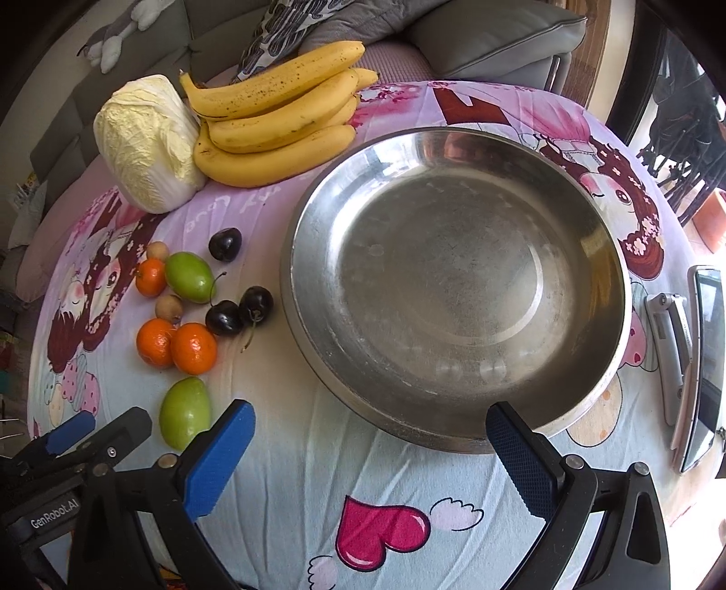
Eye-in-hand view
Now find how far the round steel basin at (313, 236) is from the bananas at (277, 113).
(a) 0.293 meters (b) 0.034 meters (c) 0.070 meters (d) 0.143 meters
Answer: d
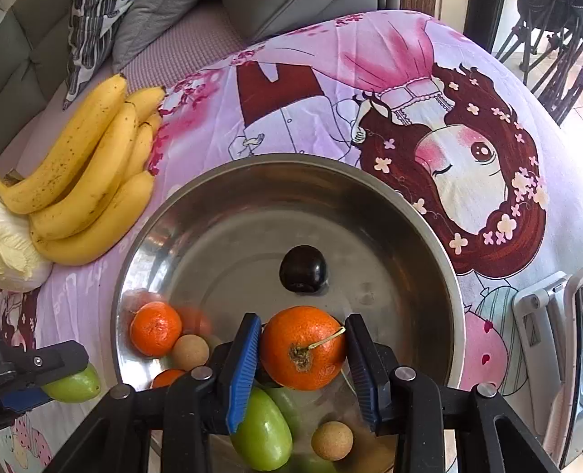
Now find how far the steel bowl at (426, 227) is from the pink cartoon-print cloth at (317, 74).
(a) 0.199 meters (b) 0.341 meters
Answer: a
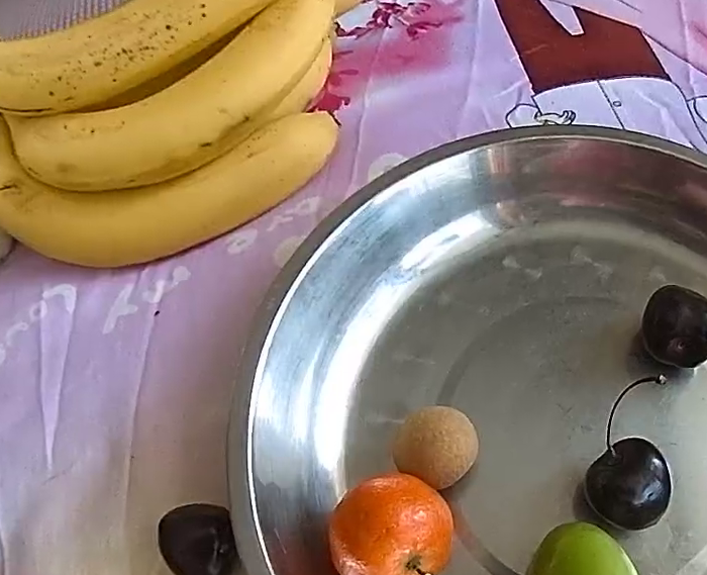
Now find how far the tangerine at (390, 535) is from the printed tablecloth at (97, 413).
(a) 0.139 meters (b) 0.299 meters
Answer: a
